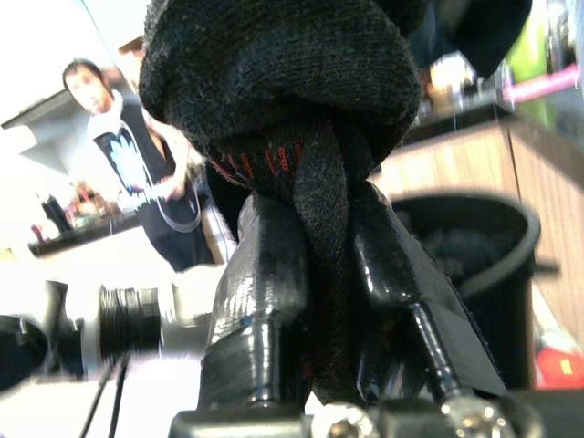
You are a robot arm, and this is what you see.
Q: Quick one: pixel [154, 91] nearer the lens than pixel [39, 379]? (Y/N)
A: Y.
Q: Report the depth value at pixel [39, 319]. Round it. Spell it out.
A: Twenty-four centimetres.
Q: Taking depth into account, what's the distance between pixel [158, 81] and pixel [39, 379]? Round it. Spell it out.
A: Twenty-six centimetres.
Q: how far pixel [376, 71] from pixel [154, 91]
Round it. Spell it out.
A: Four centimetres.
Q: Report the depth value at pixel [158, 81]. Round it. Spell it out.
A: Seven centimetres.
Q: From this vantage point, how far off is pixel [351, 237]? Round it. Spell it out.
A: Six centimetres.
